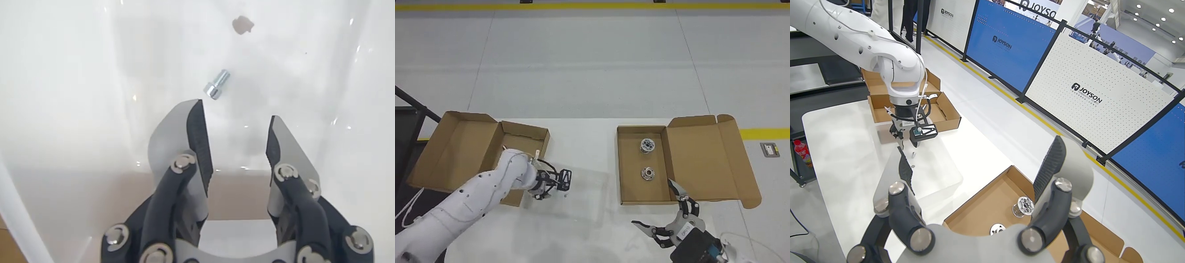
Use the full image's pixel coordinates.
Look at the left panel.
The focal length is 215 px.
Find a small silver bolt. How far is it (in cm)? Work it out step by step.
Location: (216, 85)
Edge pixels: (208, 96), (228, 71)
Size in the image = √((228 - 208)² + (96 - 71)²) = 32 px
True size ≈ 2.4 cm
Depth = focal length · true size / size in the image = 215 · 2.4 / 32 = 16.1 cm
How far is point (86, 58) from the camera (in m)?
0.144
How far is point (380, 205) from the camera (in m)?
0.241
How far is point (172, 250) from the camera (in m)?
0.062
